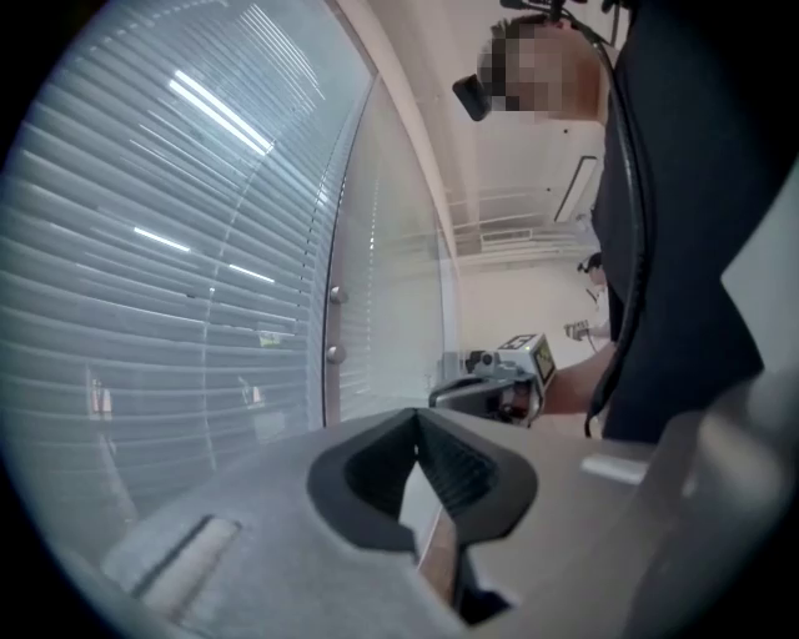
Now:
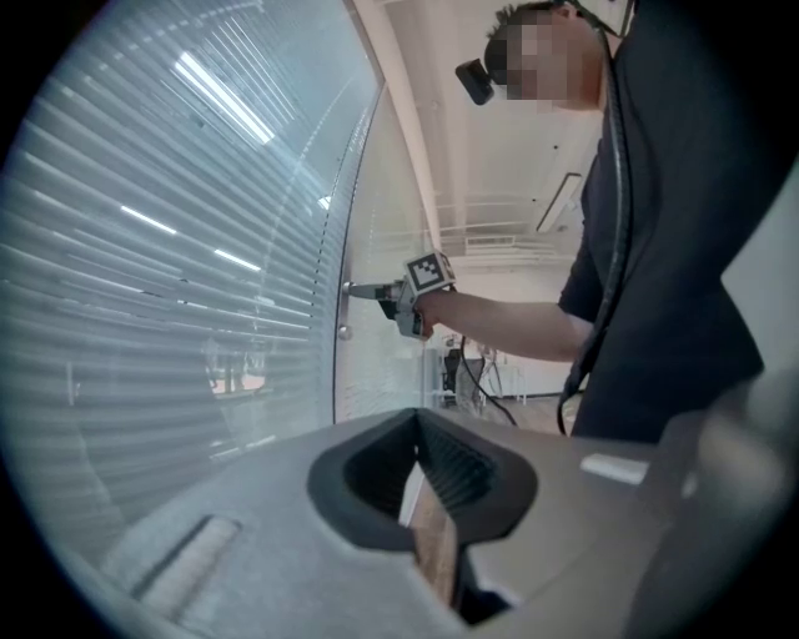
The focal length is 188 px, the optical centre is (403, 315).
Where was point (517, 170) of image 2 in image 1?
[528, 159]
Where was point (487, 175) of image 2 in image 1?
[498, 167]
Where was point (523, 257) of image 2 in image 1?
[543, 251]
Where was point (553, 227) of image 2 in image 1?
[572, 216]
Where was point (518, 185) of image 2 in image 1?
[531, 175]
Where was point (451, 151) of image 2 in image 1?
[458, 145]
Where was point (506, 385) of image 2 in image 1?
hidden
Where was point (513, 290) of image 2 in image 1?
[534, 286]
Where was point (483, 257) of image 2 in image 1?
[501, 254]
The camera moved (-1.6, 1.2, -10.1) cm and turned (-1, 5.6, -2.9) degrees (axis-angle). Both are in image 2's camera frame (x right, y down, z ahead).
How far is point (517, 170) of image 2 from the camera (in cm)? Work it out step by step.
Match in image 1: (528, 159)
Lens distortion: too large to triangulate
Estimated depth: about 198.4 cm
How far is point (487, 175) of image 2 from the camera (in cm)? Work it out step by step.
Match in image 1: (498, 167)
Lens distortion: too large to triangulate
Estimated depth: about 217.6 cm
